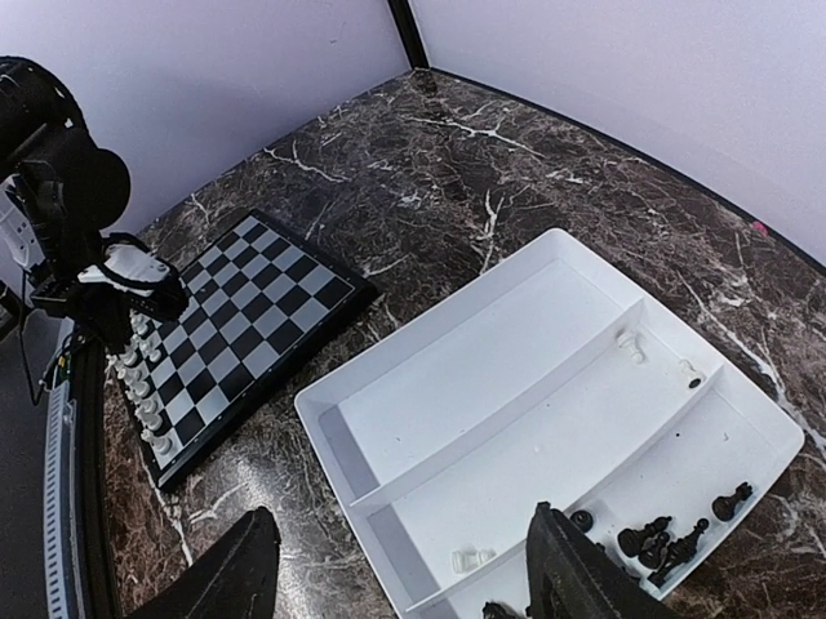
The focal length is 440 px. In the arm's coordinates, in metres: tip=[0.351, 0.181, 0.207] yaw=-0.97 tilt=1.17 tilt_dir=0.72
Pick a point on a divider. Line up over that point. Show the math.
Divider: at (420, 473)
Spot straight below the gripper: (488, 588)
Gap right in the image ≈ -0.041 m
Gap up in the image ≈ 0.082 m
Image right, in the arm's axes = (cos(yaw), sin(yaw)) = (cos(-0.97), sin(-0.97)) = (0.565, -0.825)
Image up, in the arm's axes = (-sin(yaw), cos(yaw)) = (0.825, 0.565)
Move = gap right · image right + gap up · image up = -0.041 · (0.565, -0.825) + 0.082 · (0.825, 0.565) = (0.044, 0.080) m
Target = tip + move = (0.351, 0.181) + (0.044, 0.080) = (0.395, 0.261) m
Distance to move = √(0.044² + 0.080²) = 0.091 m
Lined up already (within 0.02 m)? 0.091 ≥ 0.02, so no
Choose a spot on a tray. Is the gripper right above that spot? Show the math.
Tray: at (511, 400)
Spot straight below the gripper: (488, 588)
Gap right in the image ≈ 0.028 m
Gap up in the image ≈ 0.123 m
Image right, in the arm's axes = (cos(yaw), sin(yaw)) = (cos(-0.97), sin(-0.97)) = (0.565, -0.825)
Image up, in the arm's axes = (-sin(yaw), cos(yaw)) = (0.825, 0.565)
Move = gap right · image right + gap up · image up = 0.028 · (0.565, -0.825) + 0.123 · (0.825, 0.565) = (0.117, 0.046) m
Target = tip + move = (0.351, 0.181) + (0.117, 0.046) = (0.468, 0.227) m
Distance to move = √(0.117² + 0.046²) = 0.126 m
Lined up (within 0.02 m)? 0.126 ≥ 0.02, so no
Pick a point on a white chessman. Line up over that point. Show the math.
White chessman: at (159, 444)
Spot straight below the gripper: (488, 588)
Gap right in the image ≈ -0.291 m
Gap up in the image ≈ 0.118 m
Image right, in the arm's axes = (cos(yaw), sin(yaw)) = (cos(-0.97), sin(-0.97)) = (0.565, -0.825)
Image up, in the arm's axes = (-sin(yaw), cos(yaw)) = (0.825, 0.565)
Move = gap right · image right + gap up · image up = -0.291 · (0.565, -0.825) + 0.118 · (0.825, 0.565) = (-0.067, 0.307) m
Target = tip + move = (0.351, 0.181) + (-0.067, 0.307) = (0.284, 0.488) m
Distance to move = √((-0.067)² + 0.307²) = 0.314 m
Lined up already (within 0.02 m)? 0.314 ≥ 0.02, so no
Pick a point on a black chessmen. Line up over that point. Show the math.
Black chessmen: at (724, 506)
Spot straight below the gripper: (488, 588)
Gap right in the image ≈ 0.158 m
Gap up in the image ≈ 0.022 m
Image right, in the arm's axes = (cos(yaw), sin(yaw)) = (cos(-0.97), sin(-0.97)) = (0.565, -0.825)
Image up, in the arm's axes = (-sin(yaw), cos(yaw)) = (0.825, 0.565)
Move = gap right · image right + gap up · image up = 0.158 · (0.565, -0.825) + 0.022 · (0.825, 0.565) = (0.107, -0.118) m
Target = tip + move = (0.351, 0.181) + (0.107, -0.118) = (0.458, 0.063) m
Distance to move = √(0.107² + (-0.118)²) = 0.159 m
Lined up already (within 0.02 m)? 0.159 ≥ 0.02, so no
